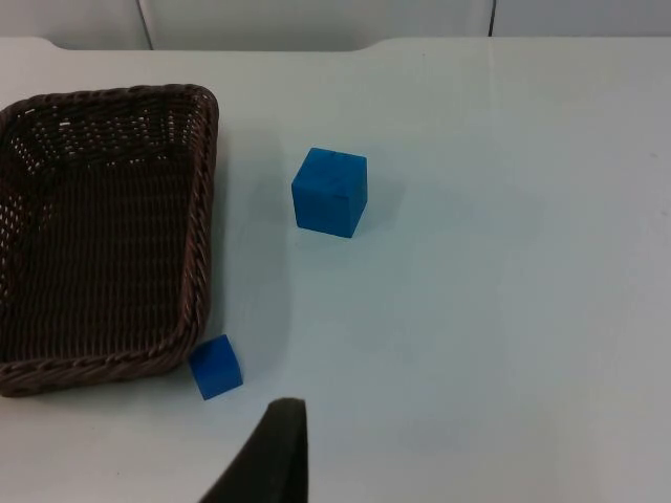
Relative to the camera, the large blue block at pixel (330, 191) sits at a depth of 50 cm.
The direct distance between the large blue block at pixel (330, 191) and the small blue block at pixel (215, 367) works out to 16 cm.
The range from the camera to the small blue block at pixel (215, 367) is 42 cm.
